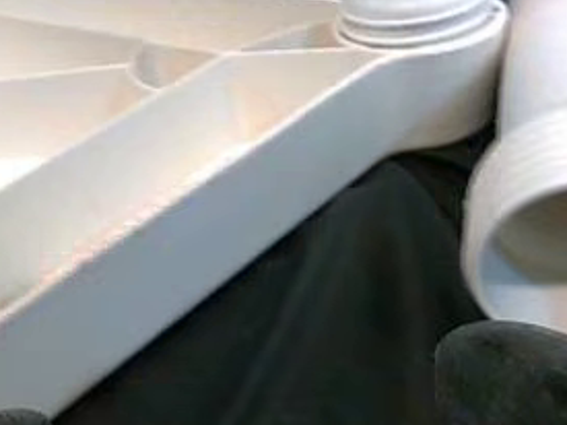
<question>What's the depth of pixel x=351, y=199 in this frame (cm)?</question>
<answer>I'd say 21.6 cm.</answer>
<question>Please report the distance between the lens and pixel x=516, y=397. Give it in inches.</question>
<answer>Looks like 3.3 in.</answer>
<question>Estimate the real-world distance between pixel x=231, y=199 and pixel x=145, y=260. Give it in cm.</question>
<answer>They're about 2.6 cm apart.</answer>
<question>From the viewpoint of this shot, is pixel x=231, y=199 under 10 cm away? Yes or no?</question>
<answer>no</answer>
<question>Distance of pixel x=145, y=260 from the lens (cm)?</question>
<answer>About 16.3 cm.</answer>
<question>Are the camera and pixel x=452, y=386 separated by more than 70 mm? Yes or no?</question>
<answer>yes</answer>
